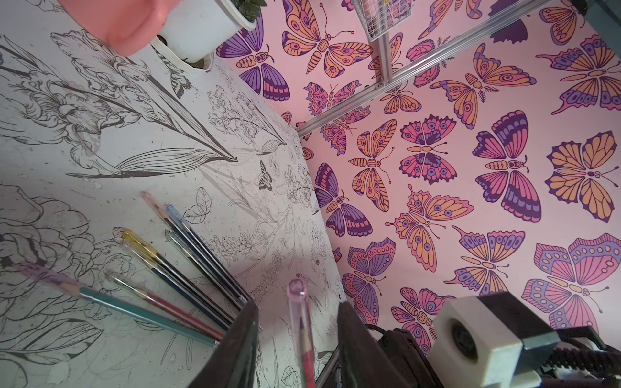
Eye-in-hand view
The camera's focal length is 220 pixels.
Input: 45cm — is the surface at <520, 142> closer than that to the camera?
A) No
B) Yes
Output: A
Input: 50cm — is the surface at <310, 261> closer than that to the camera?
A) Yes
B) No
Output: B
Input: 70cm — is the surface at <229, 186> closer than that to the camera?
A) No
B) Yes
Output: B
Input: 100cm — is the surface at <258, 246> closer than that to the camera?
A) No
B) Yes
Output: B
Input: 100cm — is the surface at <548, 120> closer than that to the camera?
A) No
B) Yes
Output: B
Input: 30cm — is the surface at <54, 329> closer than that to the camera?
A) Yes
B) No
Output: A
